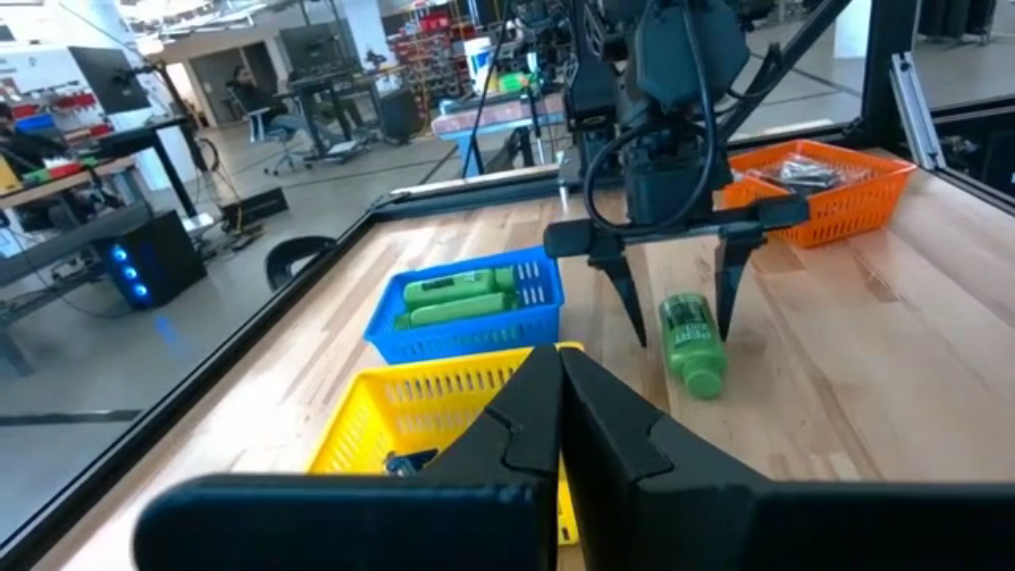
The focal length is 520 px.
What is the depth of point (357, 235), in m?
0.82
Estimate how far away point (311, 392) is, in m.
0.46
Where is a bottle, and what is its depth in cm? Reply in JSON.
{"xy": [692, 343], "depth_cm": 35.7}
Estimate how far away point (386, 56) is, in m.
4.30
